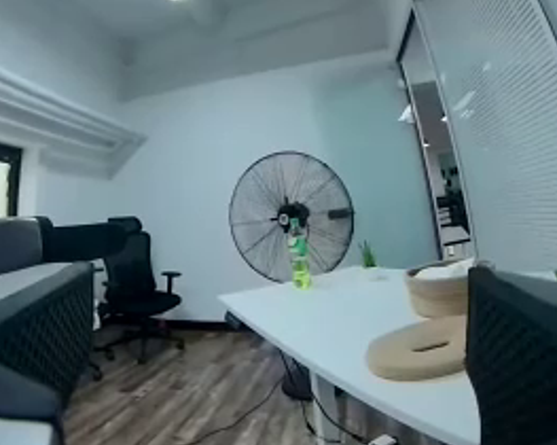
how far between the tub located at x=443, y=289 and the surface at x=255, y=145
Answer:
roughly 2.56 m
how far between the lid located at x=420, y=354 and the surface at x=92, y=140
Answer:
roughly 3.48 m
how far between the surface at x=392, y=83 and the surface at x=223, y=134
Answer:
roughly 1.72 m
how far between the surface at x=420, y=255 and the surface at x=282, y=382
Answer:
roughly 1.53 m
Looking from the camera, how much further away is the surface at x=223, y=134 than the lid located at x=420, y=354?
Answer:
roughly 2.54 m
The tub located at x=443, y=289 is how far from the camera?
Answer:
roughly 0.63 m
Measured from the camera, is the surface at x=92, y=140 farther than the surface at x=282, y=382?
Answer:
yes
